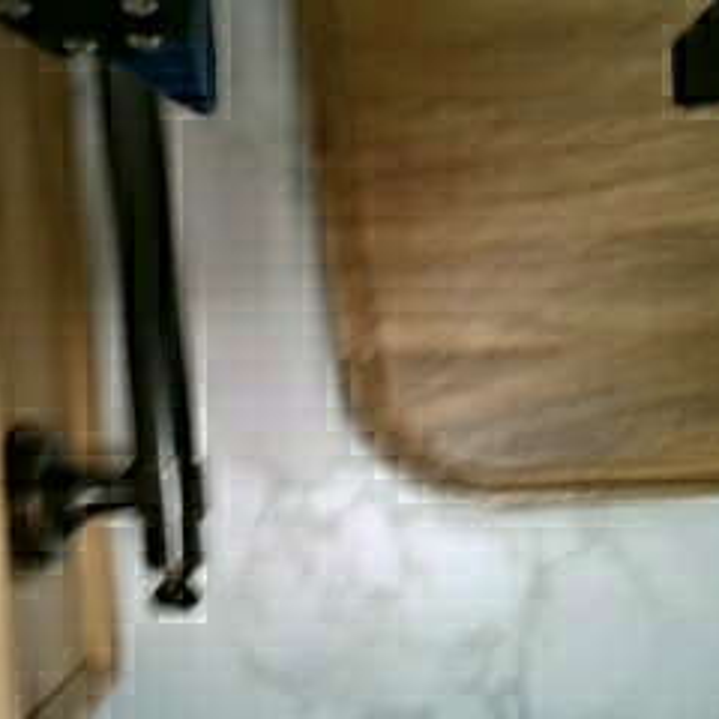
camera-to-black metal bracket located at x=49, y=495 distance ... 289 mm
